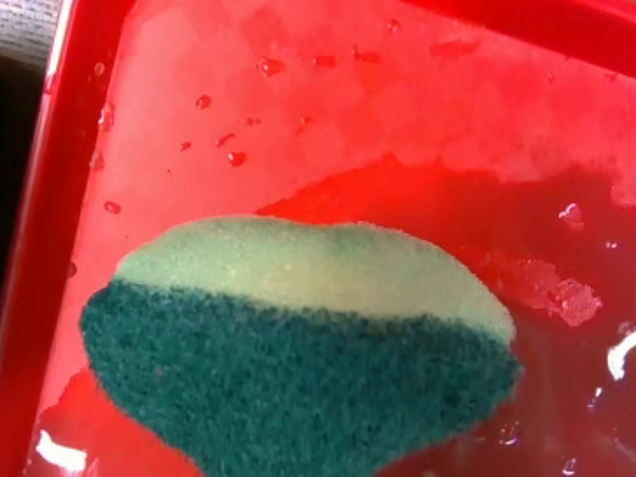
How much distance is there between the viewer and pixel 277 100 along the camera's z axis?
0.572ft

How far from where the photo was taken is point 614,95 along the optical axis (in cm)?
18.3

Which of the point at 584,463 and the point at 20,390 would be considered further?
the point at 584,463

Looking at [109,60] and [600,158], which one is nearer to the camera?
[109,60]

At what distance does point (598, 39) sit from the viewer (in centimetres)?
17.3

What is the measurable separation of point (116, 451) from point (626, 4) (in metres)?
0.210

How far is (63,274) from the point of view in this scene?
17.6 cm

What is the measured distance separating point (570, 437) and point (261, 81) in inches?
6.34

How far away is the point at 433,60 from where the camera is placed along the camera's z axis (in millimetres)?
176

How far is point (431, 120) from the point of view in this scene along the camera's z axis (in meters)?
0.179

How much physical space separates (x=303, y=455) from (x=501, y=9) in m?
0.150

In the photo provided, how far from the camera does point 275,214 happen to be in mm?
180

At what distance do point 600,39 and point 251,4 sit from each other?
0.339ft

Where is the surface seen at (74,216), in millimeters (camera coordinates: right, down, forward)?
(-75, -7, 172)

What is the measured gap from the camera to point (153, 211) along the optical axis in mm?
176

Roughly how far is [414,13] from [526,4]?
0.104ft

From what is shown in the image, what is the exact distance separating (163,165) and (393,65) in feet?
0.250

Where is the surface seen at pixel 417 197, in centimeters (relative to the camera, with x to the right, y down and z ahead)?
(3.1, -1.3, 18.3)

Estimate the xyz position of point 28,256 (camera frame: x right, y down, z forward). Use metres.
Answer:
(-0.085, 0.005, 0.162)

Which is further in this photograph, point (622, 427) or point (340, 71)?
point (622, 427)

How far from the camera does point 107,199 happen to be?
174mm
